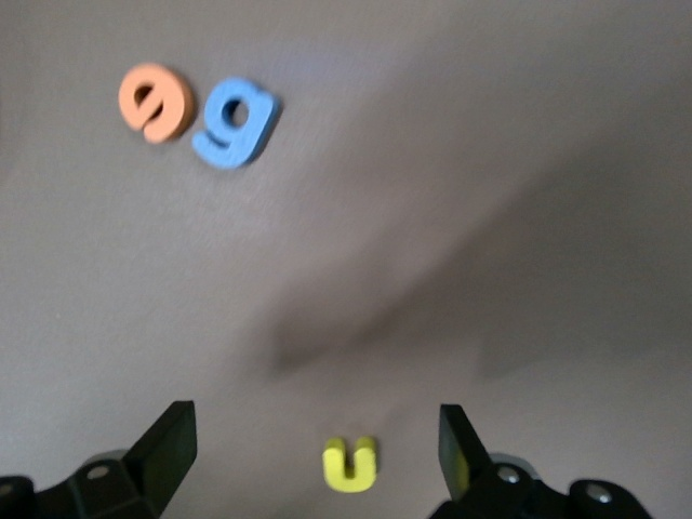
Is the spot at pixel x=43, y=229 out past 0.32 m from the camera?
[a] No [b] Yes
a
The spot at pixel x=520, y=280 — depth?
[a] 0.17 m [b] 0.02 m [c] 0.08 m [d] 0.04 m
a
How far does the camera sit from the spot at pixel x=223, y=111?
[a] 0.16 m [b] 0.33 m [c] 0.07 m
a
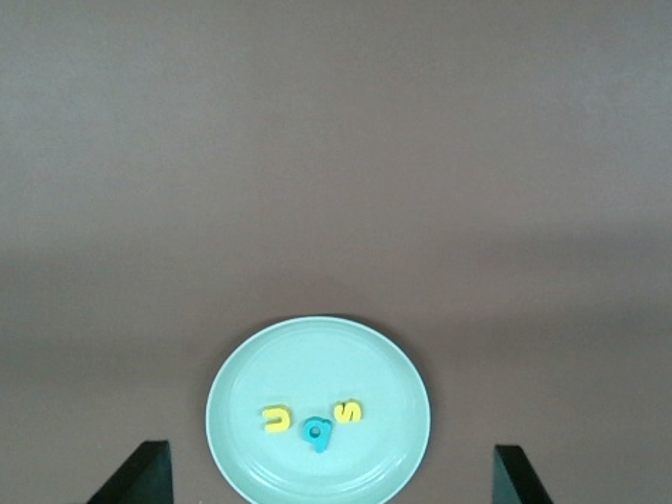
Is the spot at pixel x=595, y=305 out past 0.2 m from the camera?
[a] Yes [b] No
a
The spot at pixel x=554, y=40 — depth?
[a] 0.44 m [b] 0.26 m [c] 0.16 m [d] 0.74 m
a
How far does the camera sit from the spot at pixel x=41, y=196?
[a] 0.98 m [b] 0.12 m [c] 0.24 m [d] 0.48 m
d
